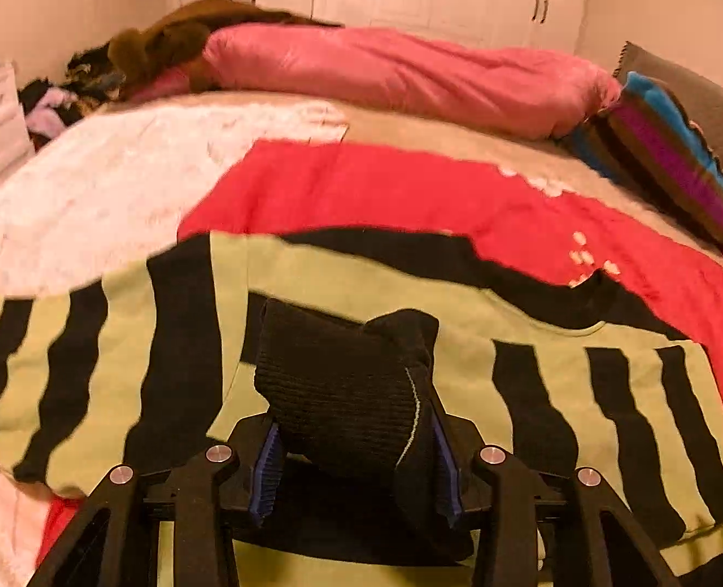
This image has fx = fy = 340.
Input: How far is the surface at (196, 100) from me, looking through this camera? Round it. Answer in a sentence.
Output: In camera coordinates, the surface at (196, 100) has a depth of 58 cm.
Input: What's the distance between the surface at (386, 252) and the surface at (105, 309)? Round it. Answer in a sentence.
Output: Going straight from the surface at (386, 252) to the surface at (105, 309) covers 19 cm.
Input: Camera distance of the surface at (386, 252)? Round it. Answer in a sentence.
Output: The camera sees the surface at (386, 252) at a depth of 22 cm.
Input: how far away is the surface at (472, 523) from the surface at (174, 493)
Round it. Answer in a sentence.
Output: The distance separating the surface at (174, 493) and the surface at (472, 523) is roughly 7 cm.
Input: Need depth of the surface at (174, 493) from the camera. Round it. Answer in a sentence.
Output: The distance between the lens and the surface at (174, 493) is 6 cm.
Input: How far are the surface at (346, 520) and the surface at (196, 100) from each other? Round it. Answer in a sentence.
Output: A straight line from the surface at (346, 520) to the surface at (196, 100) would be 79 cm long.
Input: Estimate depth: the surface at (346, 520). Round it. Tell me briefly.
Output: The surface at (346, 520) is at a depth of 11 cm.
